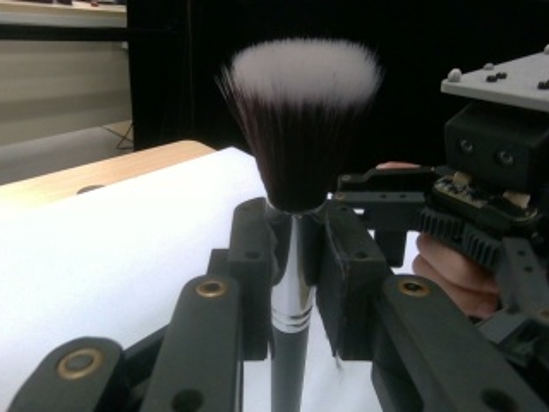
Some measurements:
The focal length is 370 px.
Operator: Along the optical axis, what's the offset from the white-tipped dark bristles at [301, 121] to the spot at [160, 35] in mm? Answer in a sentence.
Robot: The spot at [160, 35] is more remote from the camera than the white-tipped dark bristles at [301, 121] by 1182 millimetres.
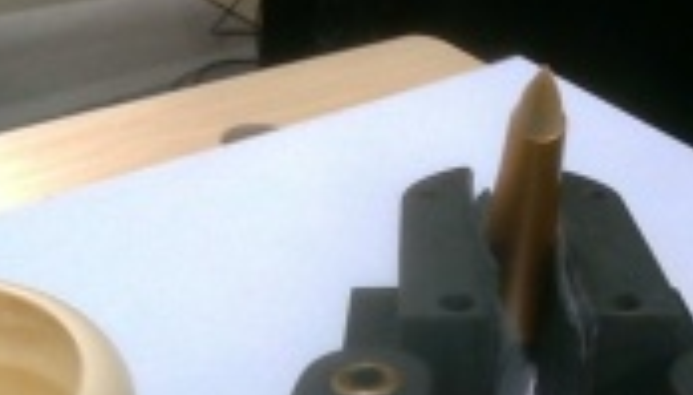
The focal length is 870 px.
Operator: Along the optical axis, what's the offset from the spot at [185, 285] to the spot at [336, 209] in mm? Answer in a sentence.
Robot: The spot at [336, 209] is more remote from the camera than the spot at [185, 285] by 69 millimetres.
